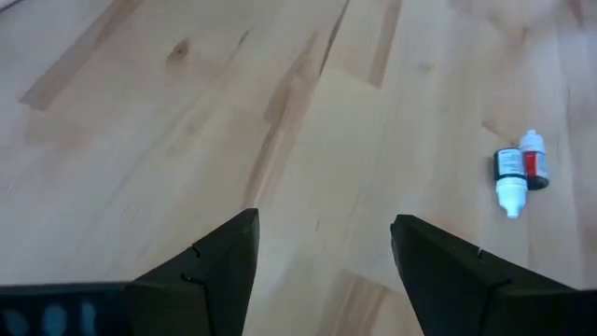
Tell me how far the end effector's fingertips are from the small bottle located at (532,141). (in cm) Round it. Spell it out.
twenty centimetres
